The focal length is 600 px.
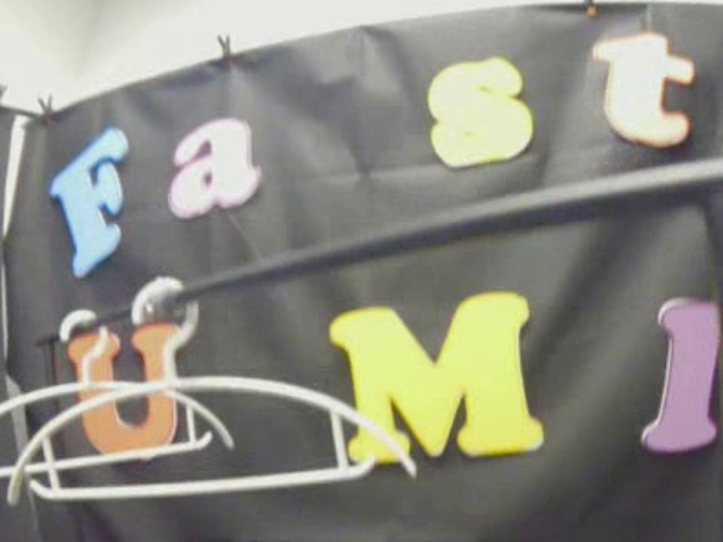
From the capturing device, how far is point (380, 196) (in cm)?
106.3

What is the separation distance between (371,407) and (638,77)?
0.862 m

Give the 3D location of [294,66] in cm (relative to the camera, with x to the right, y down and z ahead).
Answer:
(-15.3, -48.9, 116.6)

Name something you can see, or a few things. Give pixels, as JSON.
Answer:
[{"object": "hangers", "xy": [170, 437]}]

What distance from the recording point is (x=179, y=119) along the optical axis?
47.20 inches

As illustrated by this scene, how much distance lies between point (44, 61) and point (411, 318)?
67.97 inches

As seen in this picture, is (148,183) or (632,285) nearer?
(632,285)

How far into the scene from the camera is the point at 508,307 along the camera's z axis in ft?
3.153

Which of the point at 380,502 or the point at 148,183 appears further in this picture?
the point at 148,183

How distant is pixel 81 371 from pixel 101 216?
36.1 cm

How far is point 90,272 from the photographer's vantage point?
1141 millimetres

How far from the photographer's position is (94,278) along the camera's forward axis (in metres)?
1.131

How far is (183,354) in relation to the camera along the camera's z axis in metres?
1.066

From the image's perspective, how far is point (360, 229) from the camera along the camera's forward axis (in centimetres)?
105.4

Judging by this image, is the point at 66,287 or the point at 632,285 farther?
the point at 66,287

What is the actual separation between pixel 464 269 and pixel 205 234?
503 millimetres

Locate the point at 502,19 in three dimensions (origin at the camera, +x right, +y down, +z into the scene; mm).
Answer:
(259, -602, 1088)

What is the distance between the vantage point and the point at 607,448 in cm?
87.1
